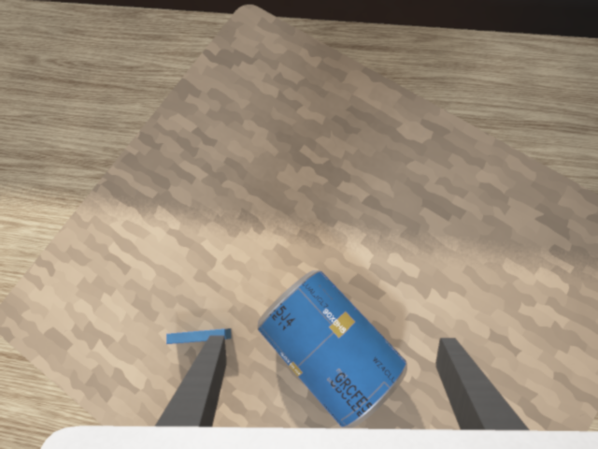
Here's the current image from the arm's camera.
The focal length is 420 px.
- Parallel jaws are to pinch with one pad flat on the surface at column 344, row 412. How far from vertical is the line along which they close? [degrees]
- 43 deg
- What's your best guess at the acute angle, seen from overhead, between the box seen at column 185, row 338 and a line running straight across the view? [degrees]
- 5 deg
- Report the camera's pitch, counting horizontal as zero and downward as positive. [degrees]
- 76 deg
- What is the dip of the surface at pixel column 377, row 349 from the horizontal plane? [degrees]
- 45 deg
